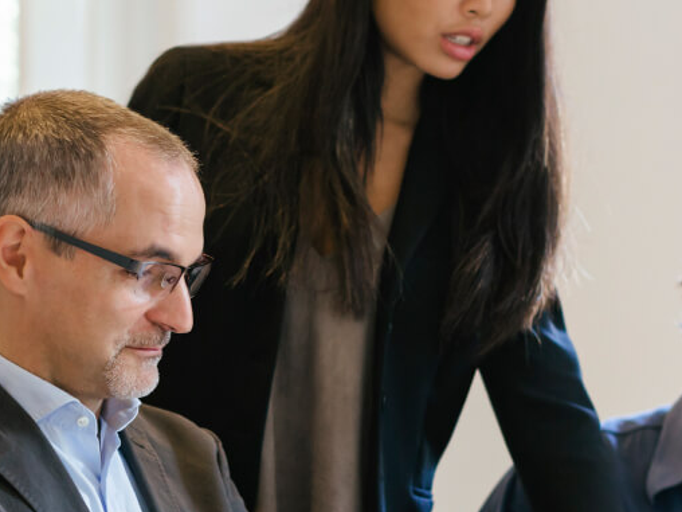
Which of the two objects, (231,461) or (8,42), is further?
(8,42)

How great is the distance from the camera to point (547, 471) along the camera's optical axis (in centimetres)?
203

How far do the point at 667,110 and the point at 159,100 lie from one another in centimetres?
188

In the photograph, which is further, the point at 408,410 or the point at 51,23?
the point at 51,23

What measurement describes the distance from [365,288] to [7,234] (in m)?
0.50

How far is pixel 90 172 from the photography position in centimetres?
155

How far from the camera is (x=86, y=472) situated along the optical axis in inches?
61.0

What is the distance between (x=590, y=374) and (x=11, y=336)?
7.63 feet

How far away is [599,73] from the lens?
3.72 m

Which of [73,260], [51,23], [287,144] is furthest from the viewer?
[51,23]

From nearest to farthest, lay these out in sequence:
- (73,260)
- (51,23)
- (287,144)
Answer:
(73,260)
(287,144)
(51,23)

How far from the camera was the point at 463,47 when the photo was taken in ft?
6.27

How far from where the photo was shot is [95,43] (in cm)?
326

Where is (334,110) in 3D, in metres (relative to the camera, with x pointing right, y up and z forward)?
(-0.01, 0.17, 1.88)

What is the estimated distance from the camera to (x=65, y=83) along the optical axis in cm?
314

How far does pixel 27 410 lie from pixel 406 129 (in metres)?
0.71

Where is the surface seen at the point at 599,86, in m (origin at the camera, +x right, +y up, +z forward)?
(0.58, 0.38, 3.72)

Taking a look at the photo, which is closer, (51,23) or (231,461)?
(231,461)

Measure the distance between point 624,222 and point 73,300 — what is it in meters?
2.29

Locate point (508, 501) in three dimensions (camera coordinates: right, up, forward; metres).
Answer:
(0.23, -0.35, 2.32)

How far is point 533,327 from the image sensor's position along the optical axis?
205 centimetres

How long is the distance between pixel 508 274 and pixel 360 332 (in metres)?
0.19

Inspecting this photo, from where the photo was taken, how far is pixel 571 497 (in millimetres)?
2012
